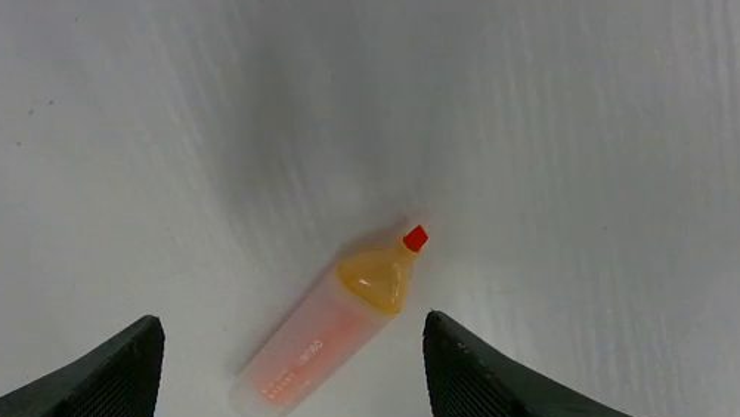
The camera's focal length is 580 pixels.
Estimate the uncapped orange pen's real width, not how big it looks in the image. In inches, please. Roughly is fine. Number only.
1
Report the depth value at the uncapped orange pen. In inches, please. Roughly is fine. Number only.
7
